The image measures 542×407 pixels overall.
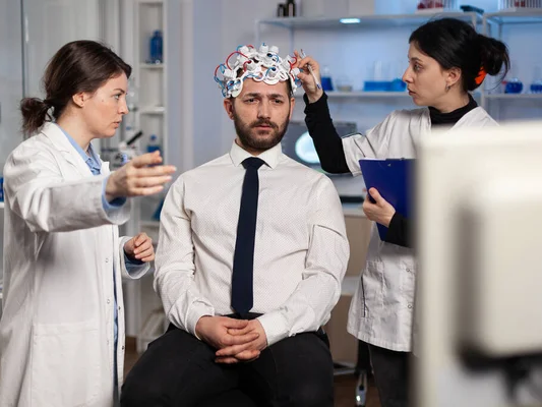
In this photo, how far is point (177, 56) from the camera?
13.2ft

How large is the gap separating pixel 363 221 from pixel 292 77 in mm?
1735

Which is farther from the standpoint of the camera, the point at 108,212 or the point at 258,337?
the point at 258,337

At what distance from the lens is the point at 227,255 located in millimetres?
2007

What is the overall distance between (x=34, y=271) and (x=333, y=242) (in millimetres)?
803

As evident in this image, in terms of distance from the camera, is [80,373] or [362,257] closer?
[80,373]

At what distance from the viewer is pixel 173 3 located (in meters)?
3.92

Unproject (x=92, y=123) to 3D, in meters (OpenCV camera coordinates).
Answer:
(-0.46, -0.21, 1.87)

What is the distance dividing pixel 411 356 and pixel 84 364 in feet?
2.84

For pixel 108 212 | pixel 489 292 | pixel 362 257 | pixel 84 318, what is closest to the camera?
pixel 489 292

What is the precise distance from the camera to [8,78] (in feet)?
11.0

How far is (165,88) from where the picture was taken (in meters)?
3.88

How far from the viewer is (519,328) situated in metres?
0.57

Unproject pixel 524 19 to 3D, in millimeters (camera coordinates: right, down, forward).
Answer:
(1353, -981, 3871)

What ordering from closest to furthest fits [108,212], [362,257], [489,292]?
[489,292] → [108,212] → [362,257]

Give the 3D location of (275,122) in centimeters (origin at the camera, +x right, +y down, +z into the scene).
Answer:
(1, -24, 214)

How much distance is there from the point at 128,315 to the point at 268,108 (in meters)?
2.36

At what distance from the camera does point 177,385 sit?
5.86 ft

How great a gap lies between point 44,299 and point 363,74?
2.99m

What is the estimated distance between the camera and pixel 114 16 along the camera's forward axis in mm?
3956

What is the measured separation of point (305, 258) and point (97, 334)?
61 centimetres

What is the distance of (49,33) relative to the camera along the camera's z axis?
3.59m
